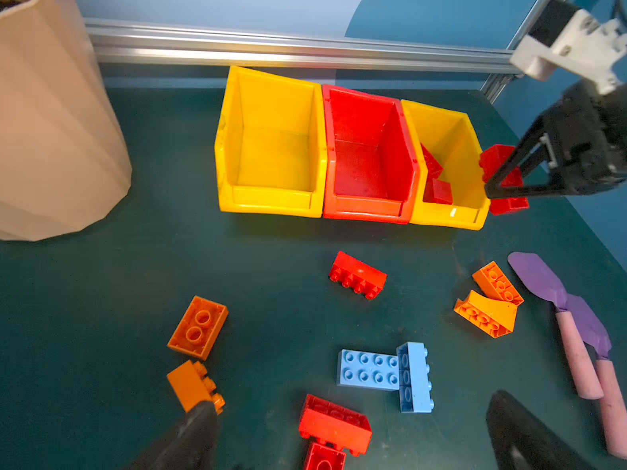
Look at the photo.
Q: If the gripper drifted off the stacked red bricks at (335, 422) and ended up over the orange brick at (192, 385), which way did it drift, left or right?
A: left
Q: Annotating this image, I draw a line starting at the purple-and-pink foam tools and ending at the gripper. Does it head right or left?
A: left
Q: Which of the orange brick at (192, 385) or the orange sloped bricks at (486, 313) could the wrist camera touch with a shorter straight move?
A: the orange brick
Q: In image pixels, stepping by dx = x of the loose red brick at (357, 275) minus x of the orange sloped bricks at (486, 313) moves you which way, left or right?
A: left
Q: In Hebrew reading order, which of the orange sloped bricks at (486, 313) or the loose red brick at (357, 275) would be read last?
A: the loose red brick
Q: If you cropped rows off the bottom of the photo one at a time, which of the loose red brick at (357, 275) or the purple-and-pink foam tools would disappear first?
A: the purple-and-pink foam tools
